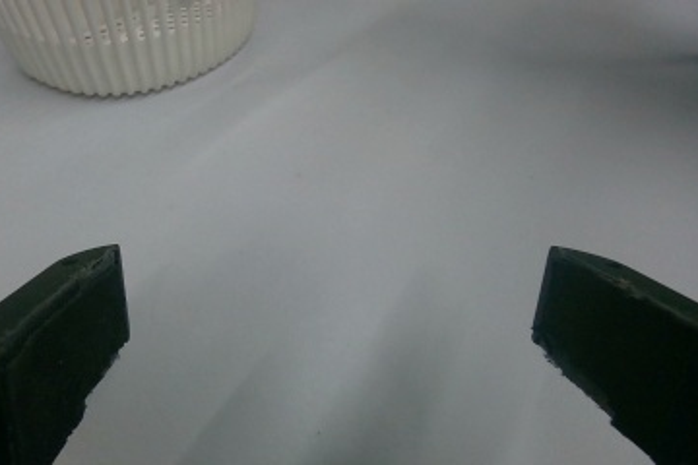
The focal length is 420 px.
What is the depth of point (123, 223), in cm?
17.6
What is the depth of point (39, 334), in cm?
6.0
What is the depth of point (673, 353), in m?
0.063
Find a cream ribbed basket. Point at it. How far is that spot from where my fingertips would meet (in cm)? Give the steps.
Where the fingertips would meet: pixel (328, 260), depth ≈ 11.4 cm
Cream ribbed basket: pixel (99, 47), depth ≈ 20.0 cm
Ahead = object depth - fingertip depth = 20.0 - 11.4 = 8.6 cm
Right of the fingertips ≈ -10.2 cm
Down from the fingertips ≈ -9.6 cm
Distance = sqrt(ahead^2 + right^2 + down^2) = sqrt(8.6^2 + (-10.2)^2 + (-9.6)^2) = 16.4 cm
